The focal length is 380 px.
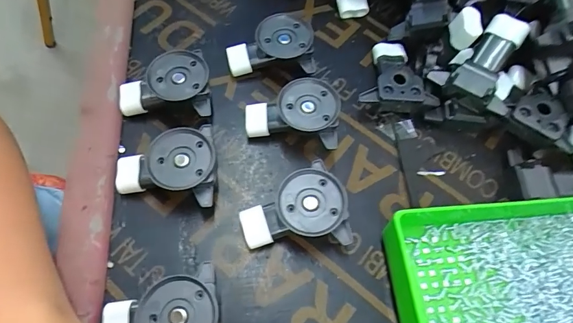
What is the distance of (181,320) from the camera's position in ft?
0.679

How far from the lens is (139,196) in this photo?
0.258m

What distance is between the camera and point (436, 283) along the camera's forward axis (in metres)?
0.234

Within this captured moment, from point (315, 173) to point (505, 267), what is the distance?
0.433ft

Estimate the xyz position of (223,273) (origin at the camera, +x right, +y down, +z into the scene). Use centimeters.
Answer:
(-3.9, 7.0, 24.0)

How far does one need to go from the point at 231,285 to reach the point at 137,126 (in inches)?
5.36

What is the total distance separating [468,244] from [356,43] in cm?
18.6

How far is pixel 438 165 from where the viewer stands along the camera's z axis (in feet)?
0.933

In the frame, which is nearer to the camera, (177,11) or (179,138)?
(179,138)

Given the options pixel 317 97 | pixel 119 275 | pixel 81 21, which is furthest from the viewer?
pixel 81 21

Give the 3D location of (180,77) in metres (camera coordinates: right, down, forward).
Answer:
(-0.076, -0.060, 0.272)

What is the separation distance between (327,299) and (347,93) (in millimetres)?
159

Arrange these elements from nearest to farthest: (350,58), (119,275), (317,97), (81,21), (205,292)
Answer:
(205,292), (119,275), (317,97), (350,58), (81,21)

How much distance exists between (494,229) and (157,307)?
0.212 m

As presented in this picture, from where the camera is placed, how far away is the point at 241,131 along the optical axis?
0.284 m

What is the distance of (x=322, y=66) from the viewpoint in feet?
1.046

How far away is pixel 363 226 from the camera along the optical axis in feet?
0.854

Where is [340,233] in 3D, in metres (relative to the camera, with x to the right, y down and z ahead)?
(0.034, 0.045, 0.236)

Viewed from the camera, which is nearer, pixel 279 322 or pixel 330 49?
pixel 279 322

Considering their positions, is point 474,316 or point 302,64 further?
point 302,64

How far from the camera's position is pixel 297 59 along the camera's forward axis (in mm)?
288

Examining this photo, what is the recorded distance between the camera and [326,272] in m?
0.245

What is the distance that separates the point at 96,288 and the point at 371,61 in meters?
0.261
